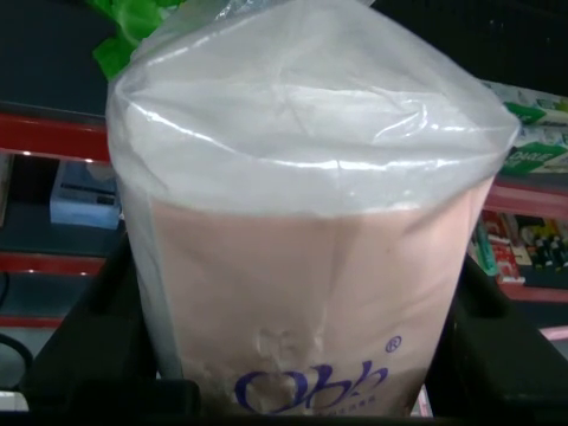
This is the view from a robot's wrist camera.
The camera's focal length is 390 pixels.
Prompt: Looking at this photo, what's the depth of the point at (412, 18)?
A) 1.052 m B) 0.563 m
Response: B)

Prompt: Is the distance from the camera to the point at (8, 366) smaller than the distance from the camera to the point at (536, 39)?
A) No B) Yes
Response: A)

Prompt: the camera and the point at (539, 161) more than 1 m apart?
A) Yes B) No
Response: B)

